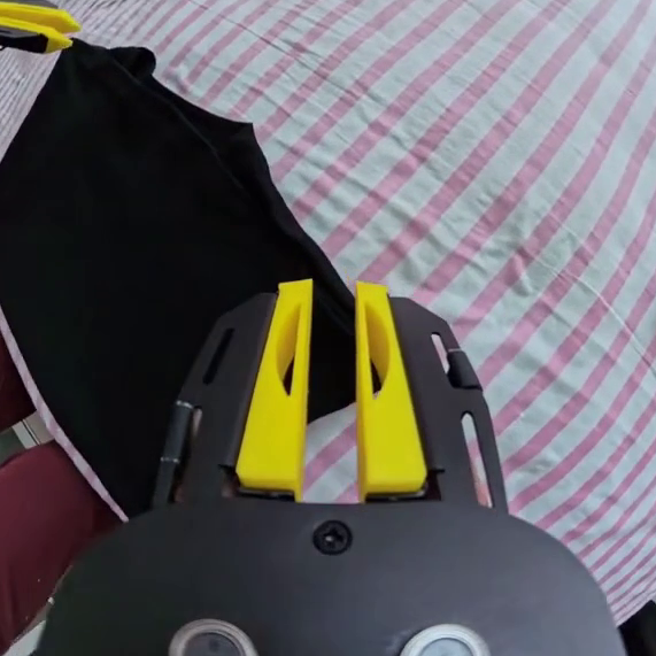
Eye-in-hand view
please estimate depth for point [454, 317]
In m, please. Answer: Approximately 0.230 metres
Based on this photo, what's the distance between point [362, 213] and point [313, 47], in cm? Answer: Approximately 17.1 centimetres
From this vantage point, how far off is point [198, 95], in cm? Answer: Approximately 24.4 centimetres
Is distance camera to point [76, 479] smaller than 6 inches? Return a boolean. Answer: False
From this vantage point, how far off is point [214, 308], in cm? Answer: Approximately 25.1 centimetres
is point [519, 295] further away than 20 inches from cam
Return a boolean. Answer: False
